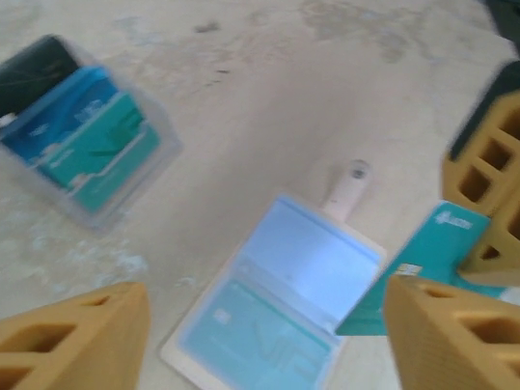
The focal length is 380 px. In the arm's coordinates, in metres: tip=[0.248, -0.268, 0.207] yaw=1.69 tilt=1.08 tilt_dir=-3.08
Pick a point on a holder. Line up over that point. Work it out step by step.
Holder: pixel (287, 290)
Spot straight below the gripper: (229, 374)
Gap right in the picture ~ 0.040 m
Gap up in the picture ~ 0.056 m
Picture right, in the arm's axes = (cos(yaw), sin(yaw)) = (cos(1.69), sin(1.69)) = (-0.119, 0.993)
Picture up, in the arm's axes = (-sin(yaw), cos(yaw)) = (-0.993, -0.119)
Move = gap right * picture right + gap up * picture up = 0.040 * (-0.119, 0.993) + 0.056 * (-0.993, -0.119) = (-0.060, 0.033) m
Goal = tip + move = (0.248, -0.268) + (-0.060, 0.033) = (0.188, -0.235) m
Length of the move = sqrt((-0.060)**2 + 0.033**2) = 0.068 m
Already lined up (within 0.02 m)? 0.068 >= 0.02, so no
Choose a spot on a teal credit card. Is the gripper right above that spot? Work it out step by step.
Teal credit card: pixel (248, 332)
Spot straight below the gripper: (229, 374)
Gap right in the picture ~ 0.011 m
Gap up in the picture ~ 0.026 m
Picture right, in the arm's axes = (cos(yaw), sin(yaw)) = (cos(1.69), sin(1.69)) = (-0.119, 0.993)
Picture up, in the arm's axes = (-sin(yaw), cos(yaw)) = (-0.993, -0.119)
Move = gap right * picture right + gap up * picture up = 0.011 * (-0.119, 0.993) + 0.026 * (-0.993, -0.119) = (-0.027, 0.008) m
Goal = tip + move = (0.248, -0.268) + (-0.027, 0.008) = (0.221, -0.260) m
Length of the move = sqrt((-0.027)**2 + 0.008**2) = 0.028 m
Lined up (within 0.02 m)? 0.028 >= 0.02, so no
